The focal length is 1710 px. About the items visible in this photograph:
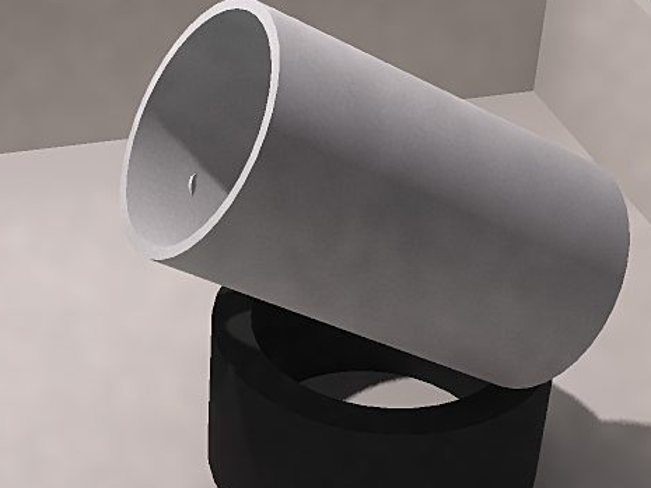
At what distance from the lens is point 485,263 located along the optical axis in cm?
41.2

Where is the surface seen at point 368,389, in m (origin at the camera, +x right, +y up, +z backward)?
(0.014, -0.045, -0.533)

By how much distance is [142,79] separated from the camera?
636mm

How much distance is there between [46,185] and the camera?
2.029 feet

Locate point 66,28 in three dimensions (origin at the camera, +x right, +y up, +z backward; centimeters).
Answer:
(-9.2, 7.7, -61.4)

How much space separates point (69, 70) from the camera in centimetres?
62.4

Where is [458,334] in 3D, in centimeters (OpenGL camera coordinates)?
(3.3, -2.3, -42.4)

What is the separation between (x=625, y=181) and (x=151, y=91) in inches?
10.26

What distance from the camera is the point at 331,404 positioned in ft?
1.479

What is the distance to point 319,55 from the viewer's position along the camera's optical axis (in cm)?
39.1

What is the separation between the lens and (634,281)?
591 millimetres

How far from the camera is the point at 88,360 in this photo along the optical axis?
537 mm

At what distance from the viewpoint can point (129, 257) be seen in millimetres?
584
